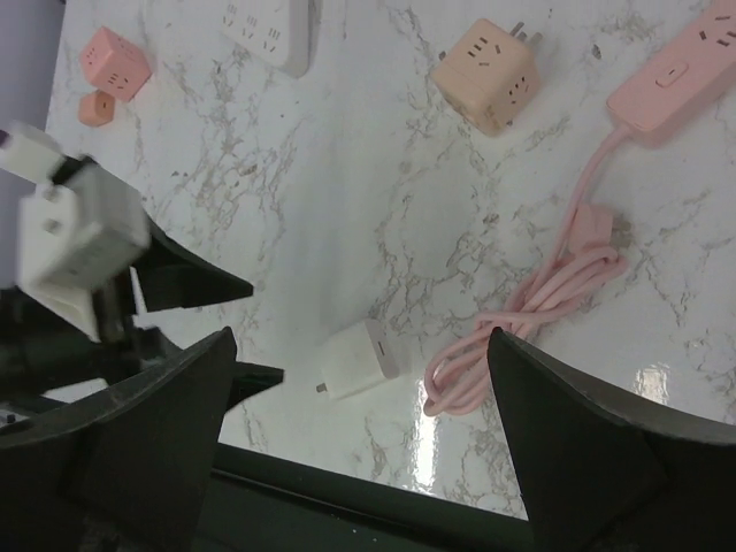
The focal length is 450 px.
Input: Which is closer to the camera if you compare the surface at (x=132, y=113) and the surface at (x=304, y=177)?
Output: surface at (x=304, y=177)
Input: Measure how far the surface at (x=262, y=239) and the surface at (x=304, y=177) are from each other. (in meters)
Output: 0.080
Input: Checking: how far is the surface at (x=489, y=69) from the surface at (x=132, y=113), in meters?
Output: 0.527
Input: i need the depth for the surface at (x=214, y=299)
(in meters)
Output: 0.344
Input: Of the surface at (x=489, y=69) and the surface at (x=372, y=186), is the latter farther from the camera?
Output: Yes.
Input: What depth would a depth sensor at the camera report for the surface at (x=262, y=239), in meters?
Output: 0.484
